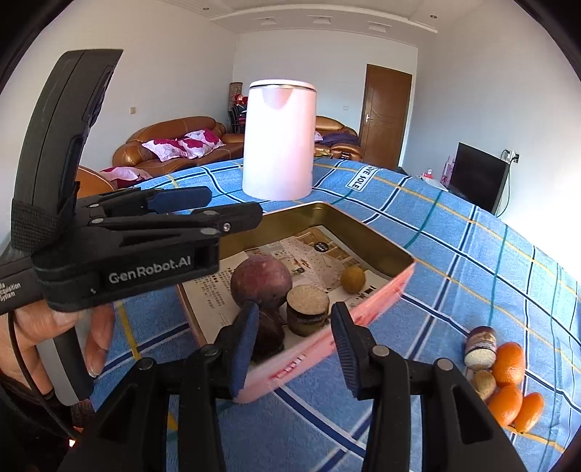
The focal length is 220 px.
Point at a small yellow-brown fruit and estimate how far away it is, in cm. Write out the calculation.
Location: (352, 279)
Opposite edges: (351, 265), (355, 293)
Span in pixels = sqrt((355 - 351)^2 + (293 - 265)^2) = 28 px
True span: about 2.7 cm
Distance = focal length * true span / span in pixels = 220 * 2.7 / 28 = 21.2 cm
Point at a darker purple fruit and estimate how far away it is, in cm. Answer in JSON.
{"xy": [269, 336], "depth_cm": 14.1}
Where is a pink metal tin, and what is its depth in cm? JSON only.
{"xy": [378, 301], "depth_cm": 16.1}
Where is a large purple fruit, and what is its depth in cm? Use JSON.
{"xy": [260, 281], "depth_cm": 16.0}
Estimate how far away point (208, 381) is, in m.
0.062
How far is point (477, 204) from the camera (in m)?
1.218
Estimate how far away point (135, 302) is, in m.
0.177
